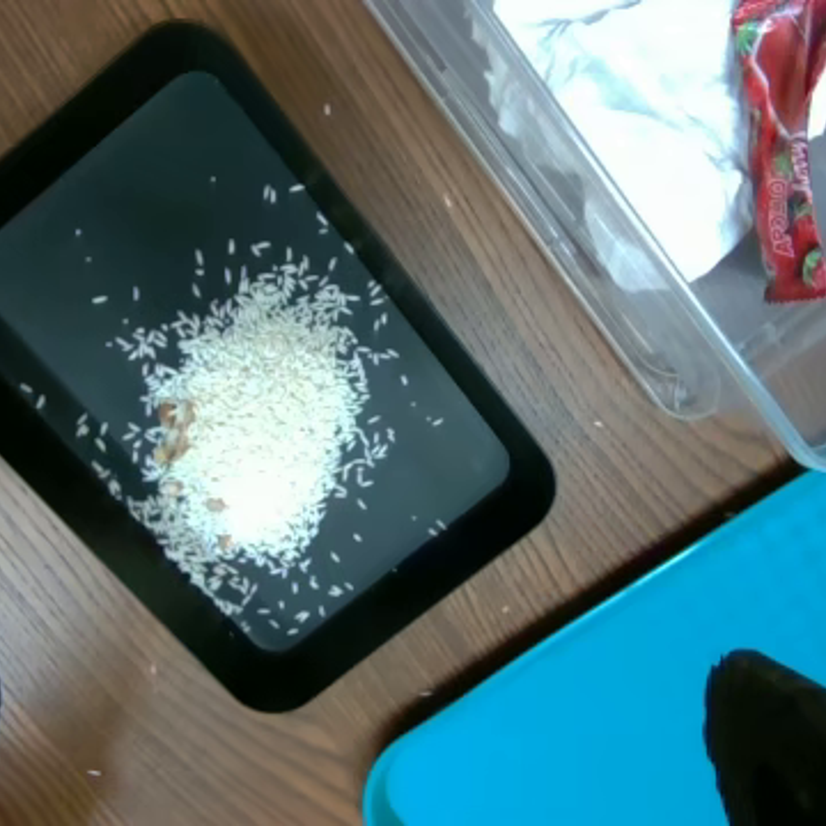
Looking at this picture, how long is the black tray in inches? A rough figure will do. Approximately 12 inches
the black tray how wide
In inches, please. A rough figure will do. Approximately 8 inches
